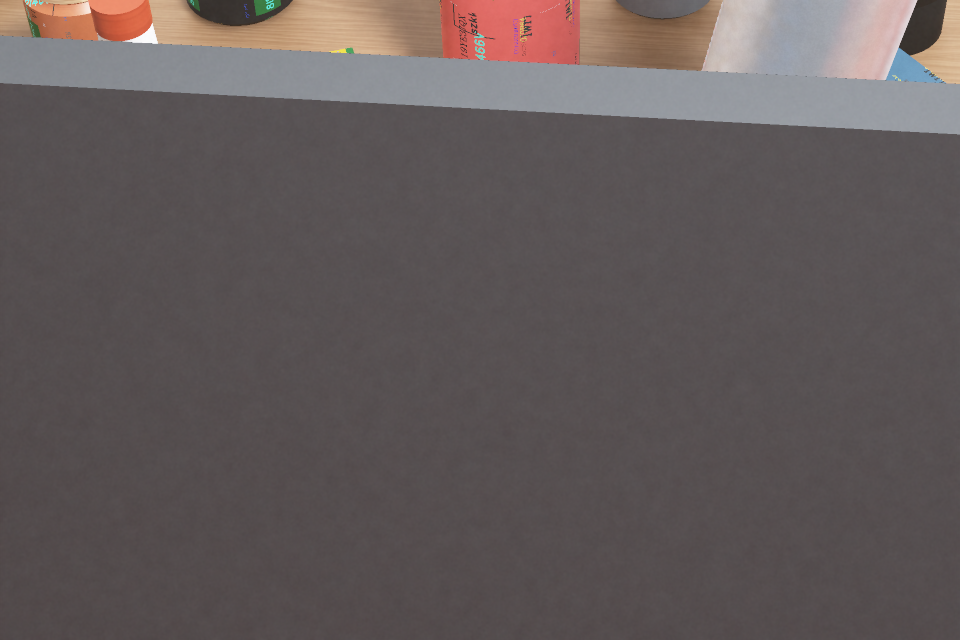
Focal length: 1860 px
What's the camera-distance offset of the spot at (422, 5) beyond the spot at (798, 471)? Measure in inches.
28.9

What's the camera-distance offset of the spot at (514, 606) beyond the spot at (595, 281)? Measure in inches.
4.9

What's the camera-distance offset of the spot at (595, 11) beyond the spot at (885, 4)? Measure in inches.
20.7

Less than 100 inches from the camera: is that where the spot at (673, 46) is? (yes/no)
yes

